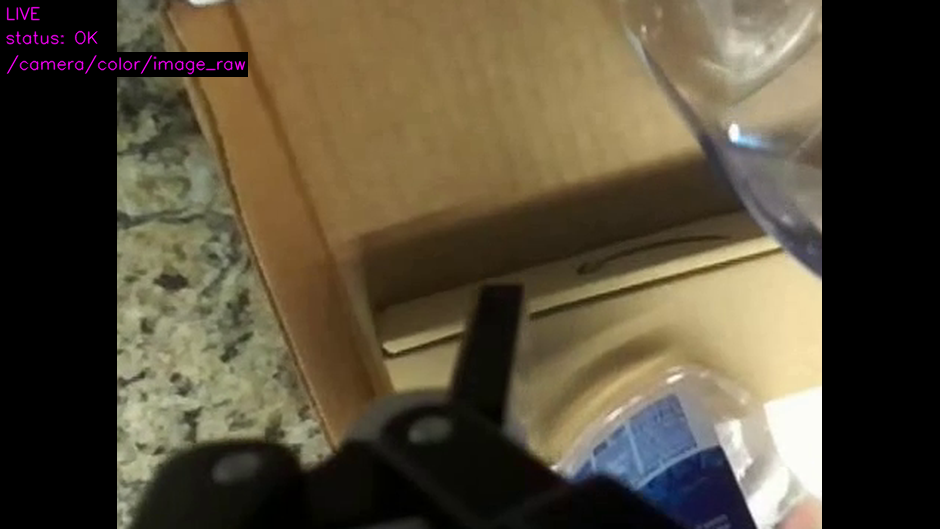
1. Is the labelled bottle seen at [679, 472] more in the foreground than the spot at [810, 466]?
Yes
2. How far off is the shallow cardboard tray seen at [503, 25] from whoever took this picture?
0.294 metres
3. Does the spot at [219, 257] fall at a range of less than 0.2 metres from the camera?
No
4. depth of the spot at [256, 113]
0.294 metres
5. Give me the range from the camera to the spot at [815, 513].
0.299 metres
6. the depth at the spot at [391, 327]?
0.309 metres
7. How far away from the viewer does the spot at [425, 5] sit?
0.291 metres
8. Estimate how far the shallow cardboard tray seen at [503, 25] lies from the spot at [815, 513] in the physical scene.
0.162 metres
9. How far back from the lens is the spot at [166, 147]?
0.311 metres
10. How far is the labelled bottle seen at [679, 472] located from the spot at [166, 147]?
0.164 metres
